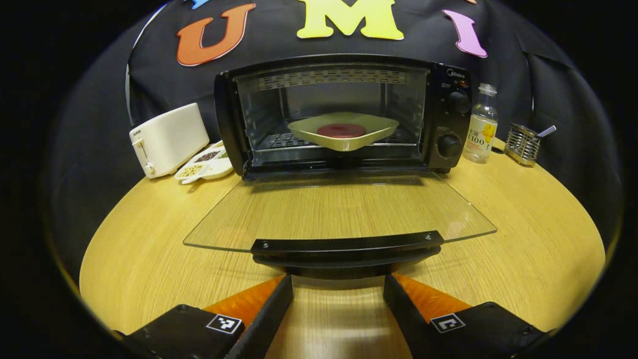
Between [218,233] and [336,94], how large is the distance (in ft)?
1.267

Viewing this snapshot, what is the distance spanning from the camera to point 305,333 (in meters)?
0.094

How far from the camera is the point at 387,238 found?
0.109m

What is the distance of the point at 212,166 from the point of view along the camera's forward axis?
328 millimetres

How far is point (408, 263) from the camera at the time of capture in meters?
0.107

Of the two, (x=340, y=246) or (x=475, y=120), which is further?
(x=475, y=120)

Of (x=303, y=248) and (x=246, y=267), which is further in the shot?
(x=246, y=267)

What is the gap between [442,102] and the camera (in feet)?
0.585

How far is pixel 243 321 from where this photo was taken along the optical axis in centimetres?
6.9

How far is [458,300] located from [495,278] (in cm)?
7.9

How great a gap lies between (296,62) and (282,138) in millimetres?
153

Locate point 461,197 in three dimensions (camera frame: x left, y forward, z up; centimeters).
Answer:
(-18.3, 20.0, -2.2)

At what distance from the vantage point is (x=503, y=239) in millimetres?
127

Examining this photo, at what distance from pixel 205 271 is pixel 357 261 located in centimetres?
14.8

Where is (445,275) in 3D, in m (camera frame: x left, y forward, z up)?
(-0.102, 0.116, -0.088)

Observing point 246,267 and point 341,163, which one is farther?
point 341,163

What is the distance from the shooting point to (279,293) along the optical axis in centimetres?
10.5

